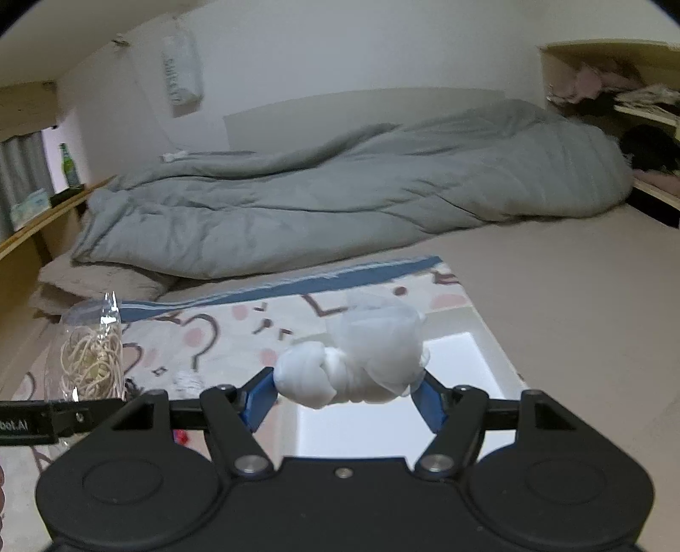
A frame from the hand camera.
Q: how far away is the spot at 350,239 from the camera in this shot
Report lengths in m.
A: about 0.737 metres
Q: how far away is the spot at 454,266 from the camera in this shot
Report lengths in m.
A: about 0.649 metres
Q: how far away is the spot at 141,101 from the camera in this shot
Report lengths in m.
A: about 0.923 metres
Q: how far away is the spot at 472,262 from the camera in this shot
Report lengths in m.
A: about 0.649 metres
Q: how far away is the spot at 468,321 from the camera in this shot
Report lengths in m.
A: about 0.447 metres
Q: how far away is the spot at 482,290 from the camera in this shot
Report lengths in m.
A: about 0.563 metres
